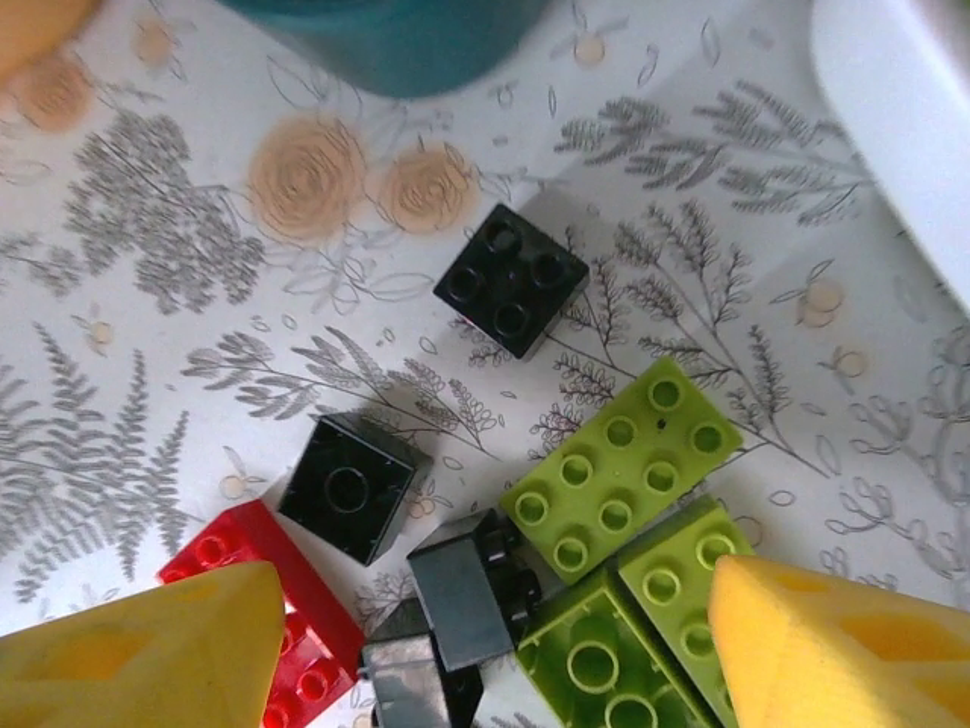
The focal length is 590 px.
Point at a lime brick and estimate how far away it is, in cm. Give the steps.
Location: (658, 439)
Edge pixels: (534, 544), (706, 397)
Apparent span = sqrt((706 - 534)^2 + (544 - 397)^2) = 226 px
Physical span: about 6.2 cm
Distance from the camera = focal length * physical span / apparent span = 590 * 6.2 / 226 = 16.2 cm
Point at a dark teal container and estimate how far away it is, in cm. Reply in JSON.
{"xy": [402, 49], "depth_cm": 14.2}
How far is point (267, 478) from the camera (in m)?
0.193
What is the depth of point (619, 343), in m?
0.174
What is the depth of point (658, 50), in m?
0.174
